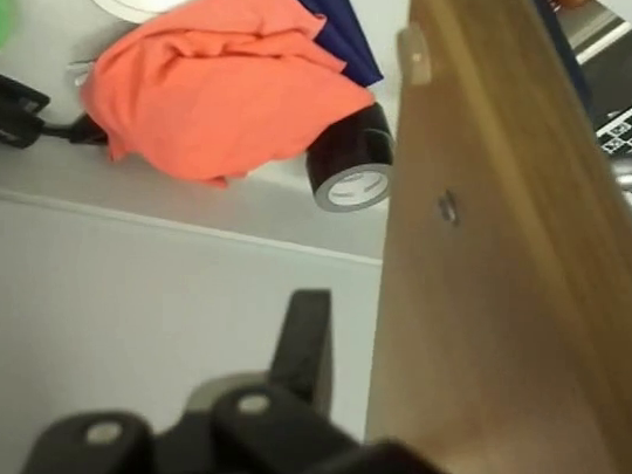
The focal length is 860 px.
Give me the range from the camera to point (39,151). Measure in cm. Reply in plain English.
The distance from the camera to point (39,151) is 96.5 cm.

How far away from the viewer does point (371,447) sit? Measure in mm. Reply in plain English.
The estimated depth of point (371,447) from the camera is 100 mm.

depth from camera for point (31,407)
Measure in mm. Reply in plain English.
From where the picture was taken, point (31,407) is about 821 mm away.

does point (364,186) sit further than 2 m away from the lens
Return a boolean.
false

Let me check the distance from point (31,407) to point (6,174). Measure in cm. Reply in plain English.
Point (31,407) and point (6,174) are 25.2 cm apart.

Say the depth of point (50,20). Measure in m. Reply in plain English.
Looking through the camera, point (50,20) is about 0.819 m away.

